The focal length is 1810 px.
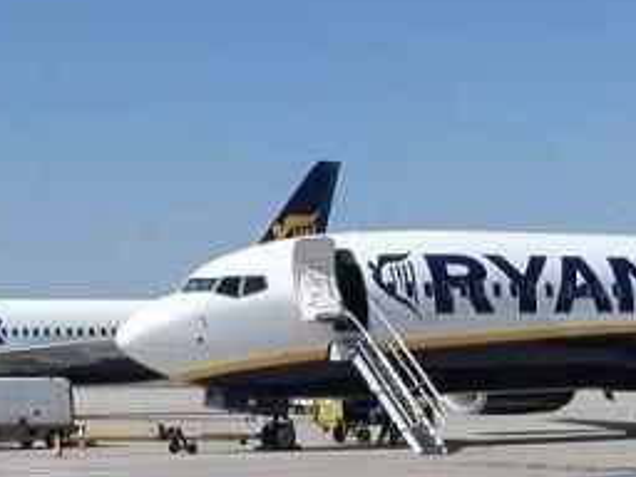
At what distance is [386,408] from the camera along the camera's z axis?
31241 mm

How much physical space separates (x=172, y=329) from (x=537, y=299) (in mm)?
7233

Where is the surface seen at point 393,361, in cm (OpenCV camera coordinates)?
(135, 221, 3274)

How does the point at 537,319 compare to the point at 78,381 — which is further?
the point at 78,381

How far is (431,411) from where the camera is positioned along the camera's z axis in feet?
106

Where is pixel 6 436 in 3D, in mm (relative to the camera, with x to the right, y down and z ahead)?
(-5978, 3799, 34443)

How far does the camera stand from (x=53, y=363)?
177ft

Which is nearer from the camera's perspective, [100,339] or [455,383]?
[455,383]

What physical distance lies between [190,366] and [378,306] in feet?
11.7

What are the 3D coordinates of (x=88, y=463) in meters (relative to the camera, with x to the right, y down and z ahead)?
(-3.71, 3.64, 29.14)

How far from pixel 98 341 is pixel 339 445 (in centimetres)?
2178

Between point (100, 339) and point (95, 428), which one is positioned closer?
point (95, 428)

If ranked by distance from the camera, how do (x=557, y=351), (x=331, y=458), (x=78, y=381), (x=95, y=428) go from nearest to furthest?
(x=331, y=458), (x=557, y=351), (x=95, y=428), (x=78, y=381)

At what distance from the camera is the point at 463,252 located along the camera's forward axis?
34.1m

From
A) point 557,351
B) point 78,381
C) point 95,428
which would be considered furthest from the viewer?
point 78,381

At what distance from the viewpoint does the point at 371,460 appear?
1126 inches

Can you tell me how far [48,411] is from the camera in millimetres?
34899

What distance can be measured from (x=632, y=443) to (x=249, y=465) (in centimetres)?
950

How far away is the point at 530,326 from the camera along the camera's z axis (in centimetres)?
3429

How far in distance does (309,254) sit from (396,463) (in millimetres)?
5370

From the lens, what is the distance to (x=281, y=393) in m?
32.1

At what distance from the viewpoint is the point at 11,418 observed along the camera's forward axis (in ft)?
113

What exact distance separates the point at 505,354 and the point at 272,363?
4887 millimetres
